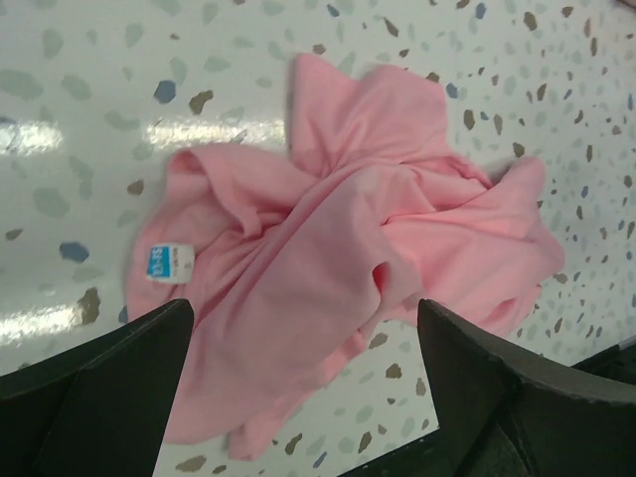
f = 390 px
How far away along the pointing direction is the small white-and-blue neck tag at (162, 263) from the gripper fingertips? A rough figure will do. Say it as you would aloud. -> seven centimetres
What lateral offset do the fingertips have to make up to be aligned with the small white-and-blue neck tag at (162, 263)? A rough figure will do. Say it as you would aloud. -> left by nine centimetres
